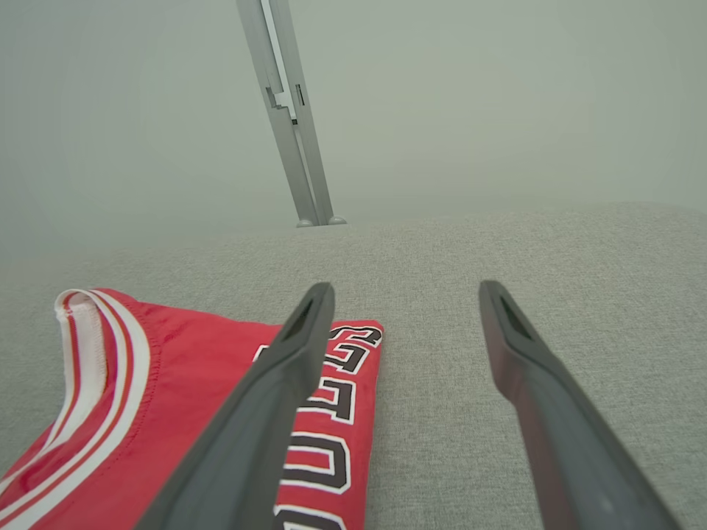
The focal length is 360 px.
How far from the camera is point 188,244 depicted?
0.487 metres

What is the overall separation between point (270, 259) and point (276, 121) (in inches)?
15.66

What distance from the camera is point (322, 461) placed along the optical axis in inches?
6.79

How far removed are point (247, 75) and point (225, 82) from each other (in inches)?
1.72

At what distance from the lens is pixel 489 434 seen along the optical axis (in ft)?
0.662

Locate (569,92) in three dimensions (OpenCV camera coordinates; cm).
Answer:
(37.9, -30.5, 59.6)

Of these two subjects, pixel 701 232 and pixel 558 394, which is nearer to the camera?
pixel 558 394

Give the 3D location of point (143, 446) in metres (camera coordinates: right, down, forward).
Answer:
(-0.108, 0.094, 0.197)

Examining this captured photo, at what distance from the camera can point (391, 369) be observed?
0.818 feet

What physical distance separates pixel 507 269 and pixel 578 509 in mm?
293

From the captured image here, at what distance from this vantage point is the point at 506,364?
0.081m

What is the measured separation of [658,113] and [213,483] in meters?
0.841

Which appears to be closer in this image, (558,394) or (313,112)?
(558,394)

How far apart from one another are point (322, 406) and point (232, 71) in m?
0.656

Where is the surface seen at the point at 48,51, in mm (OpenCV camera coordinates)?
(-552, -387, 684)

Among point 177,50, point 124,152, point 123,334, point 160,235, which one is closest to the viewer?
point 123,334

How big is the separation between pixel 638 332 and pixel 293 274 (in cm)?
29.7

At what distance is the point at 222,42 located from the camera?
63.7cm

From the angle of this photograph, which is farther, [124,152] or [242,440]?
[124,152]

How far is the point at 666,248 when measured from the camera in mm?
317

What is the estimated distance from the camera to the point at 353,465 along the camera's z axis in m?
0.174

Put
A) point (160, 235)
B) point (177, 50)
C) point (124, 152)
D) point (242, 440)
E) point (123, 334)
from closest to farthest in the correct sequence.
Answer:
1. point (242, 440)
2. point (123, 334)
3. point (177, 50)
4. point (124, 152)
5. point (160, 235)

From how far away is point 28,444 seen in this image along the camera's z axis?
255 millimetres
